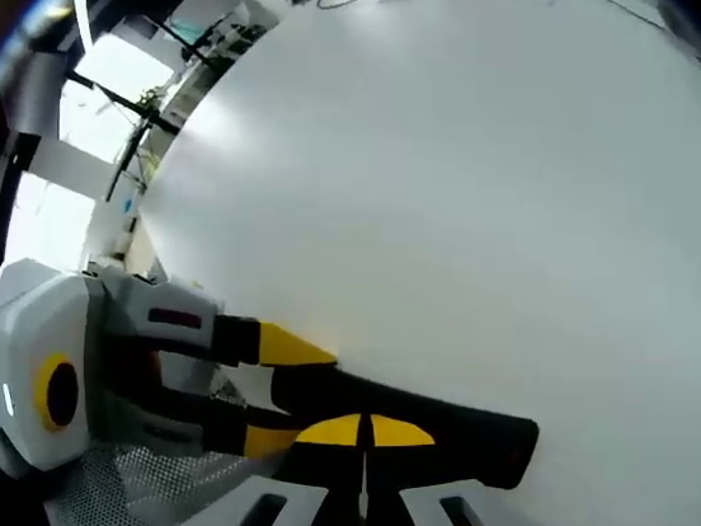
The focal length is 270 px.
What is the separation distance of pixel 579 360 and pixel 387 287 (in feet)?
0.38

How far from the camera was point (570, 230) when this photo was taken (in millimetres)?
109

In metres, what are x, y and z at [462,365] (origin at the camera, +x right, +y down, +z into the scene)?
(0.056, 0.050, 0.119)

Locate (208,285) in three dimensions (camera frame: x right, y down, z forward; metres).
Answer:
(-0.141, 0.020, 0.241)

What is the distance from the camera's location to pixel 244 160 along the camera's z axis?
0.28 meters

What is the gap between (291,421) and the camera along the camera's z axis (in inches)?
5.04

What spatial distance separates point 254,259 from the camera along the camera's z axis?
0.706 ft

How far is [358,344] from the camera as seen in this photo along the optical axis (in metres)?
0.15

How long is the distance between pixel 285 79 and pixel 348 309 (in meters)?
0.35

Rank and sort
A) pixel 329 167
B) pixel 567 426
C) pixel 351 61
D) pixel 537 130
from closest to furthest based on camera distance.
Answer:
pixel 567 426, pixel 537 130, pixel 329 167, pixel 351 61

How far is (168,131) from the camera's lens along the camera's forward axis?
28.00 inches

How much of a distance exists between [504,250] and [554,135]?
9.6 centimetres

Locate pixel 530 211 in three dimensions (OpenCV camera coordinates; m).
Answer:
(0.099, -0.031, 0.123)

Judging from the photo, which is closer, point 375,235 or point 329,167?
point 375,235

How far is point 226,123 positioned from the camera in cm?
36.6

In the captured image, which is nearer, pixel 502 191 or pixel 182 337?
pixel 182 337

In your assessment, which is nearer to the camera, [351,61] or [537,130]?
[537,130]

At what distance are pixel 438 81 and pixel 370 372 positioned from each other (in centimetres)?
23.1

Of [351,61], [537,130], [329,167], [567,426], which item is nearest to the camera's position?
[567,426]

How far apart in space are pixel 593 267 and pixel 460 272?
0.08m

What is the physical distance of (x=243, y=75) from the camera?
17.55 inches

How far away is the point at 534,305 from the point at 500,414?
0.06m

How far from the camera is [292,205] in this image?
0.21 metres
